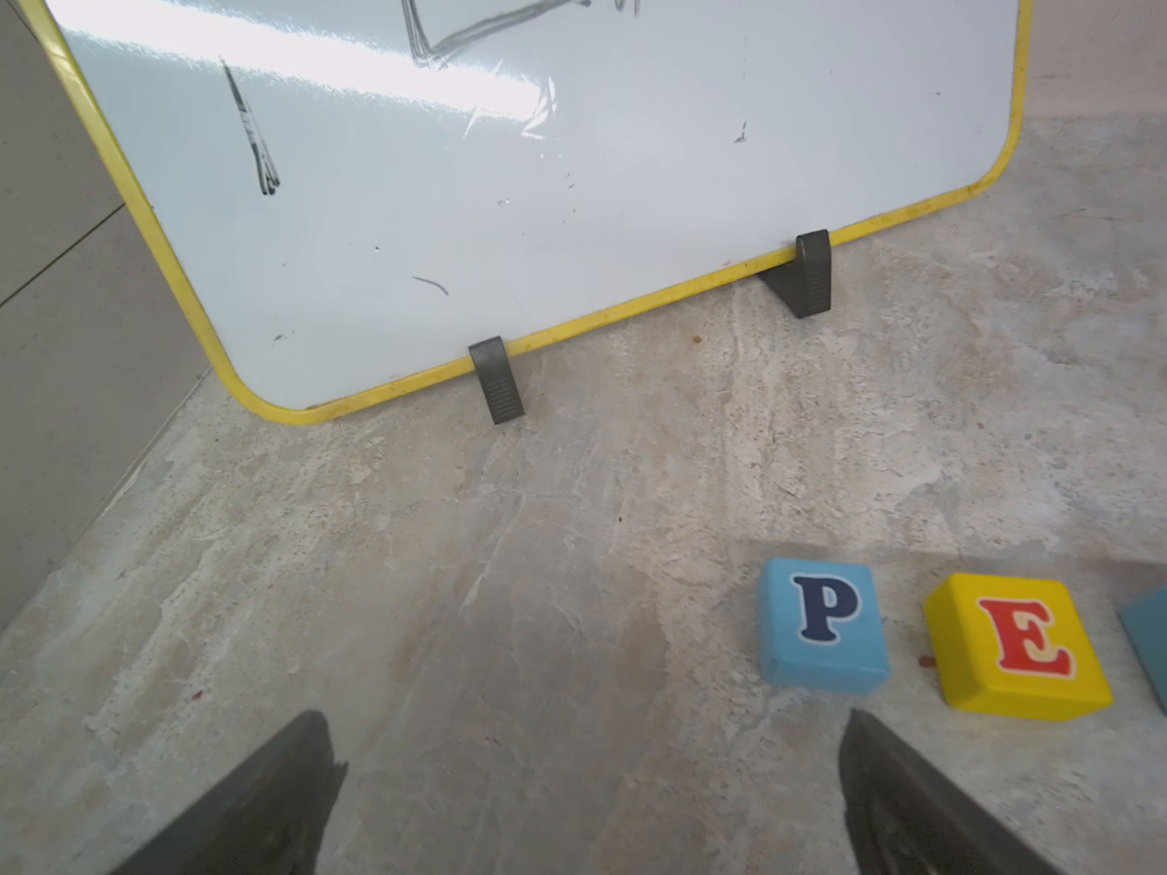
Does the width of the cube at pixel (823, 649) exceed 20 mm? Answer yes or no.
Yes

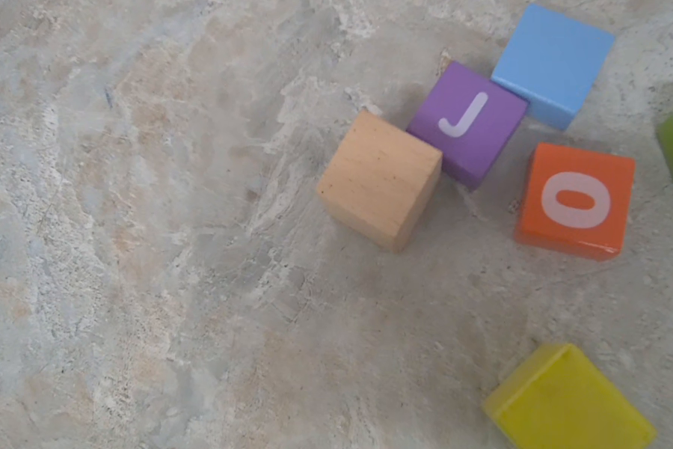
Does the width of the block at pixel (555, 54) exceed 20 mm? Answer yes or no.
Yes

